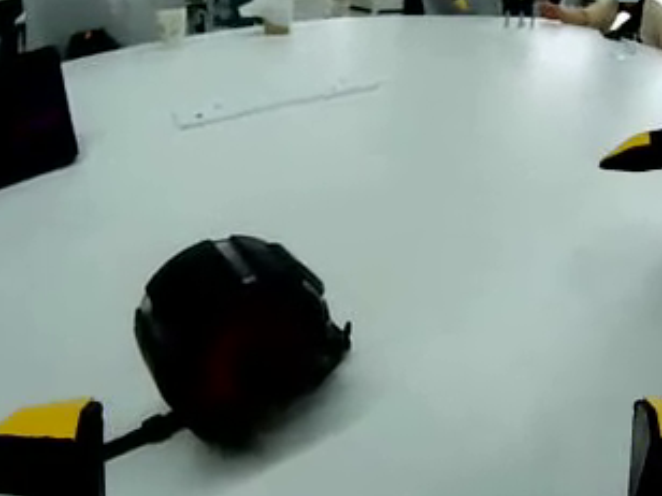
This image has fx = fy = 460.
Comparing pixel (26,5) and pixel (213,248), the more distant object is pixel (26,5).
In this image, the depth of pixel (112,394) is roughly 22 centimeters.
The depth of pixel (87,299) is 28 centimeters.
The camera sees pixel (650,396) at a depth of 21 centimeters.
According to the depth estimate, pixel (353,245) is 34 centimeters from the camera.
